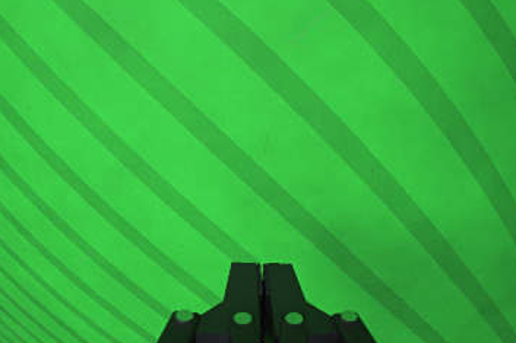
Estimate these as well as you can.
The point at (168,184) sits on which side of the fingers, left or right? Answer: left
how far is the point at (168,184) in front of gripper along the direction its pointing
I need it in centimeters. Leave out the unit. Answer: 8.1
